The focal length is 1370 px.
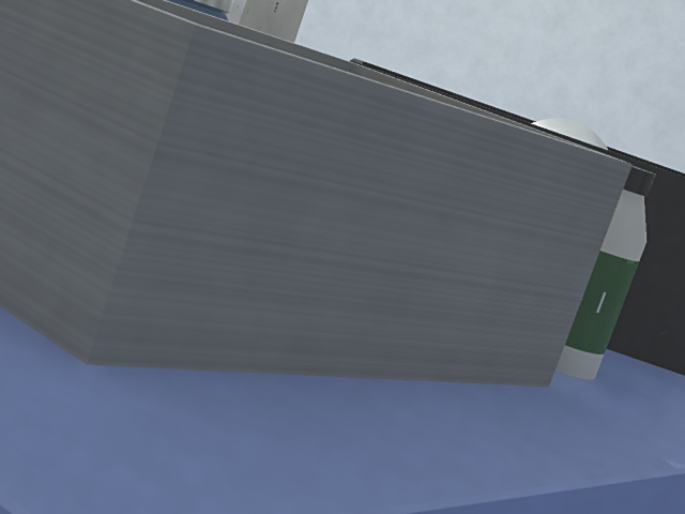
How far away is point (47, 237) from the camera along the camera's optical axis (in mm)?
486

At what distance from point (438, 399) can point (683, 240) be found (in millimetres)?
337

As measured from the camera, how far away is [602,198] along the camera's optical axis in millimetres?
667

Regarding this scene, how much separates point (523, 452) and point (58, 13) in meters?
0.25

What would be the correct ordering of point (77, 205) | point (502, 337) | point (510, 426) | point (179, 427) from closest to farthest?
point (179, 427), point (77, 205), point (510, 426), point (502, 337)

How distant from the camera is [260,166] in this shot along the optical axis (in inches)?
19.34

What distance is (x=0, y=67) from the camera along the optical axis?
513mm

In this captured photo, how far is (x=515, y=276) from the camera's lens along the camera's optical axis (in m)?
0.64

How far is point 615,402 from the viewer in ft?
2.35

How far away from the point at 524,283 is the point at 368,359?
105 millimetres

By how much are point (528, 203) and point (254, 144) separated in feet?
0.59

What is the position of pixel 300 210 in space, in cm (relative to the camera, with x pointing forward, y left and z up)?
(51.4, 1.6, 1.7)

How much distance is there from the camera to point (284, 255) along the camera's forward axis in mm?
517

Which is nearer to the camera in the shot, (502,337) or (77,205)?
(77,205)

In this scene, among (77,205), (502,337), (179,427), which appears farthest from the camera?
(502,337)

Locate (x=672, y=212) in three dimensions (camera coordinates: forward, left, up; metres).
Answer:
(0.863, -0.209, 0.028)

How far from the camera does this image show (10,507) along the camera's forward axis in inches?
13.20

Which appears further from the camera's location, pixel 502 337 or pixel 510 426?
pixel 502 337

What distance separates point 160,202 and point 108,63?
53 millimetres

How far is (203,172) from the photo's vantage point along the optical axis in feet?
1.55

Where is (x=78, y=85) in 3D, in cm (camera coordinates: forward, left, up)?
(48.3, 9.3, 6.0)

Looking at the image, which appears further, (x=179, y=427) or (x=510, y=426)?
(x=510, y=426)

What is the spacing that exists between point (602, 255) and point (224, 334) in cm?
29.2
